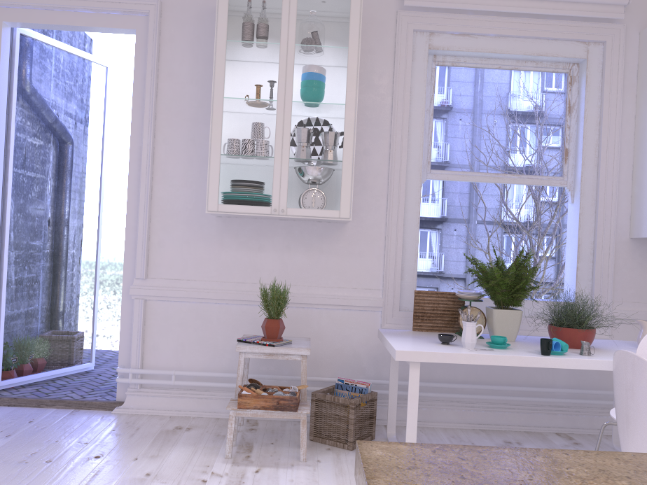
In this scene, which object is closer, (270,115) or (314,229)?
(270,115)

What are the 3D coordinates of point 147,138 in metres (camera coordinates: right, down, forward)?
(-1.09, -0.64, 3.85)

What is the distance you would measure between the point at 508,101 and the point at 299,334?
204 centimetres

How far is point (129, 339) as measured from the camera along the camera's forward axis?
391cm

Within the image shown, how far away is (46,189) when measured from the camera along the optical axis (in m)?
4.39

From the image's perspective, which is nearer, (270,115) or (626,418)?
(626,418)

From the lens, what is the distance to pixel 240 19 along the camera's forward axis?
11.4 feet

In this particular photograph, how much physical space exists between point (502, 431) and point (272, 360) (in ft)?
4.87

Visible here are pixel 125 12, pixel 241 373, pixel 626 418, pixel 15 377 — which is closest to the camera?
pixel 626 418

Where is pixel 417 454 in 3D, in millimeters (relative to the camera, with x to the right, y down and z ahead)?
(113, 254, 744)

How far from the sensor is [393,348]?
295 cm

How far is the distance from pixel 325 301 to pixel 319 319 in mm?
125

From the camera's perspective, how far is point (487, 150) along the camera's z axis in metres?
4.07

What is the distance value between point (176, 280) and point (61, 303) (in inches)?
48.7

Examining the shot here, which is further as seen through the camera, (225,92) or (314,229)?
(314,229)

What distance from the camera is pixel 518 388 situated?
385cm

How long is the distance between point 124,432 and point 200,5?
2585mm

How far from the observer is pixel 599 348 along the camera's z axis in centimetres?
328

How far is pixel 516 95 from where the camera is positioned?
13.4ft

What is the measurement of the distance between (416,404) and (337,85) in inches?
70.1

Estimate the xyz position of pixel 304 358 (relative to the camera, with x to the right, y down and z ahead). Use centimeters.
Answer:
(-10, 62, 332)

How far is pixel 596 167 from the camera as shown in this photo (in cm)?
397

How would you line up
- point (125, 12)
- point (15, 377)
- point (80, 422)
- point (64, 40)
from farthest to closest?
point (64, 40) > point (15, 377) > point (125, 12) > point (80, 422)
